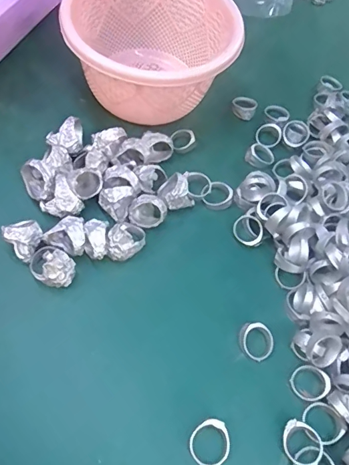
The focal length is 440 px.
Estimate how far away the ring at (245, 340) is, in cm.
31.1
